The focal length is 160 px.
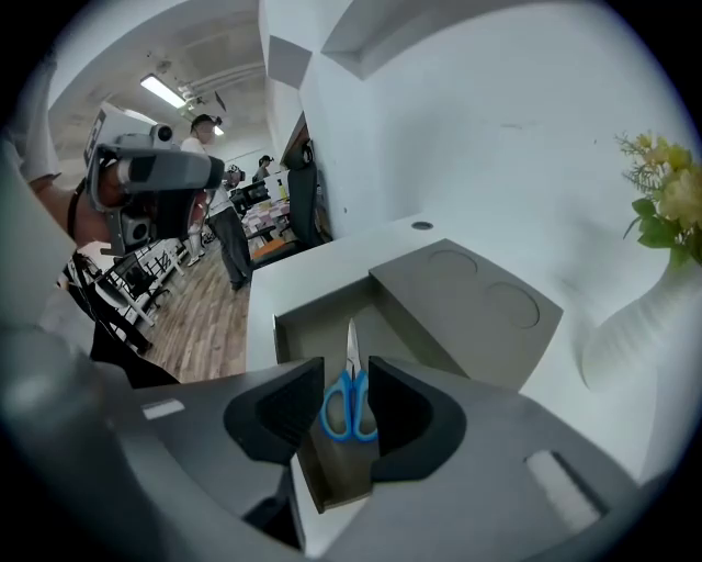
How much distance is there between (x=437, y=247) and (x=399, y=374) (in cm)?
27.1

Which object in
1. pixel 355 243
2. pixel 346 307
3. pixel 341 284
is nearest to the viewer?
pixel 346 307

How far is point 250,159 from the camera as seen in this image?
14.431ft

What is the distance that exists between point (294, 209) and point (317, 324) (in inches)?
43.04

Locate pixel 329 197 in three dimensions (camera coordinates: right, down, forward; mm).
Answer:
(-119, -472, 900)

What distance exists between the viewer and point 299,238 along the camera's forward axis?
114.7 centimetres

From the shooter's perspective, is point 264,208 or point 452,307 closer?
point 452,307

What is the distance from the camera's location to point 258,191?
1723 millimetres

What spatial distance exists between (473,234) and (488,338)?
38.2 centimetres

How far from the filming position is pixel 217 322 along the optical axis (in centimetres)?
137.3

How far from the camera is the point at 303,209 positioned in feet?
3.205

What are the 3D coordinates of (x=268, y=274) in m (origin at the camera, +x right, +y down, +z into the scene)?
(-0.217, -0.009, 0.413)

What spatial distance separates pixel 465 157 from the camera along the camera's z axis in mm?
321

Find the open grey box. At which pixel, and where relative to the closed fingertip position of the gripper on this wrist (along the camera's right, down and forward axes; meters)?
(309, 322), offset (-0.059, 0.019, 0.156)

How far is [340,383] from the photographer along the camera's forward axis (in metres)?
0.181

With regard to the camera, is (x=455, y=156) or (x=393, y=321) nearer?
(x=393, y=321)

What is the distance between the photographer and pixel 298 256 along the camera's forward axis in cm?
46.0

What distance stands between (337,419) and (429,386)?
0.505 feet
